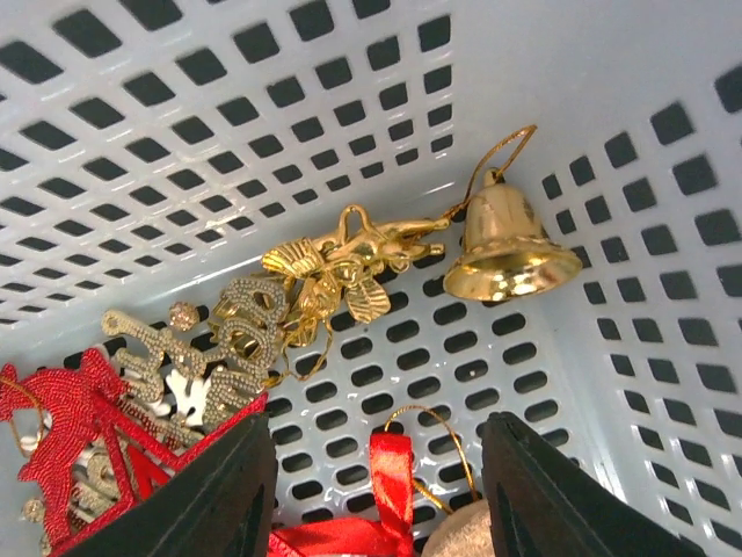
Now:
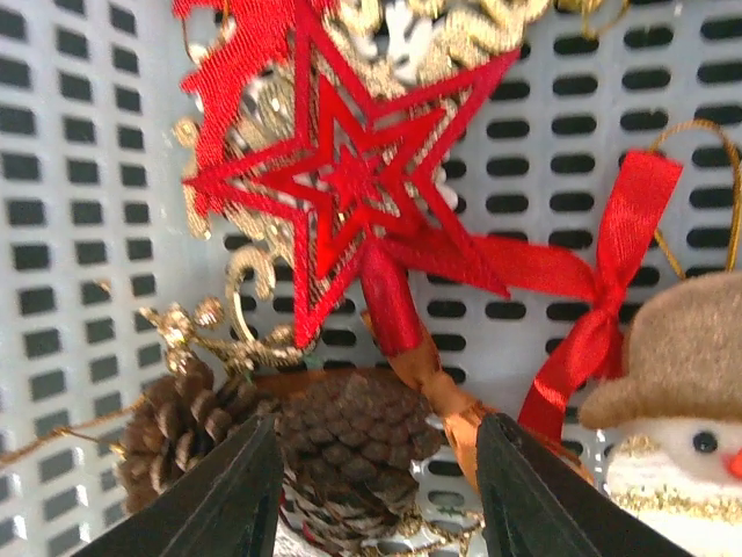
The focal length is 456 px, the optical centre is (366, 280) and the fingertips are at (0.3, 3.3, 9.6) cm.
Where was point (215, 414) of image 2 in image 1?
out of view
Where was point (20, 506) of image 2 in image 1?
out of view
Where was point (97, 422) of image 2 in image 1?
out of view
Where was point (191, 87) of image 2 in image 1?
[29, 474]
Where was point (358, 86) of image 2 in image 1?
[158, 446]
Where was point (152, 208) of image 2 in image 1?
out of view
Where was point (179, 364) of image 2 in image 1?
out of view
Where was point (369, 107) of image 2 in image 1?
[170, 458]
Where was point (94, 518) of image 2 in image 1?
out of view
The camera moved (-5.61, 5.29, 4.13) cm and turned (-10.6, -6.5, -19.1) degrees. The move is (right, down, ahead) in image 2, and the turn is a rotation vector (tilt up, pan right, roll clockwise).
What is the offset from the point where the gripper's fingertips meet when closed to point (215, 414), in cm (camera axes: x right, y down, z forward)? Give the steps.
Match in image 1: out of view, so can't triangulate
Estimated depth ≈ 11.0 cm
Right of the camera = (x − centre x) × depth / focal length = (215 − 366) × 11.0 / 456 = -3.6 cm
Down from the camera = (y − centre y) × depth / focal length = (414 − 280) × 11.0 / 456 = 3.2 cm
From the fingertips = (right, down, depth) − fingertips = (-3.6, 3.2, 11.0) − (0.3, 3.3, 9.6) = (-3.9, -0.1, 1.4) cm
Would closing now pinch that exact spot? maybe
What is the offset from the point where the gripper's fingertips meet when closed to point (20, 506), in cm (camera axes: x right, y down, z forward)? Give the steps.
Match in image 1: out of view, so can't triangulate
Estimated depth ≈ 10.6 cm
Right of the camera ≈ -8.2 cm
Down from the camera ≈ 5.3 cm
From the fingertips = (right, down, depth) − fingertips = (-8.2, 5.3, 10.6) − (0.3, 3.3, 9.6) = (-8.5, 2.0, 1.0) cm
Would closing now pinch that exact spot? no
